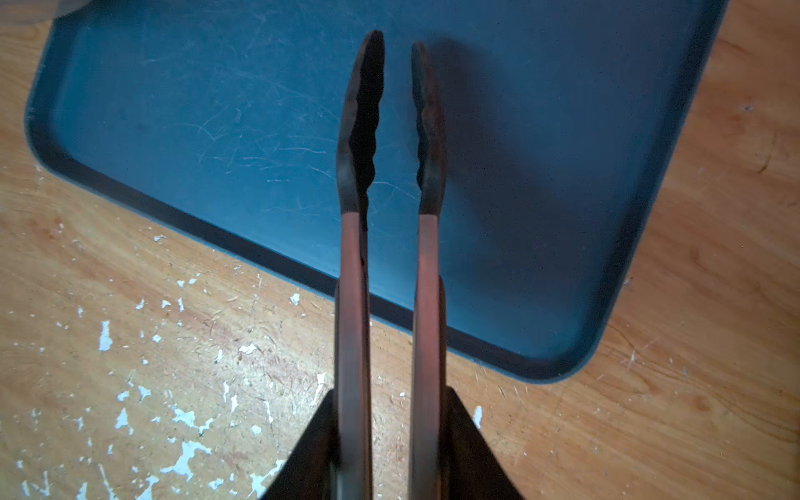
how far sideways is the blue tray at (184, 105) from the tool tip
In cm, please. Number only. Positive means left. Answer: +13.9
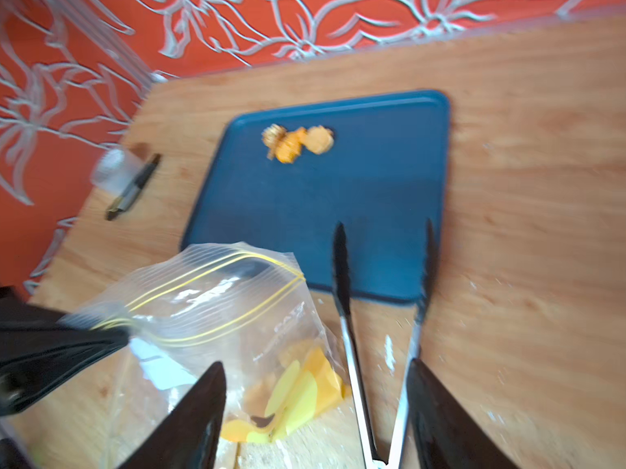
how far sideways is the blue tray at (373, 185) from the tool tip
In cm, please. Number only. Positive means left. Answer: -6.9
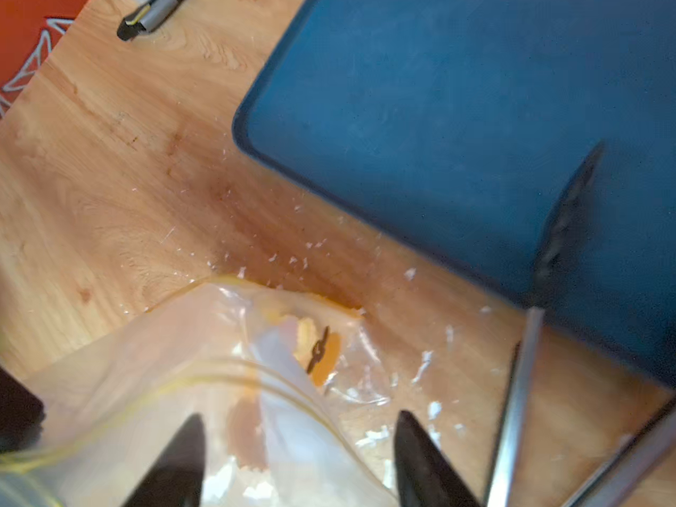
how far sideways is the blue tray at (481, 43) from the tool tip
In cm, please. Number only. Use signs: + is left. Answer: -13.6
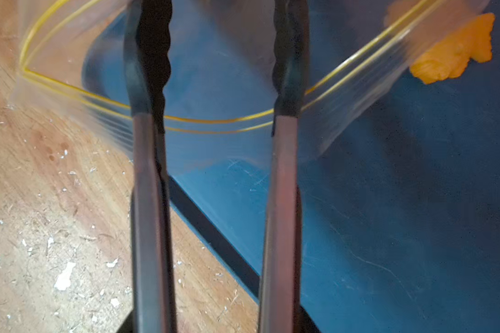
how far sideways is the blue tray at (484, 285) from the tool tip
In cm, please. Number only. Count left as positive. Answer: -17.3
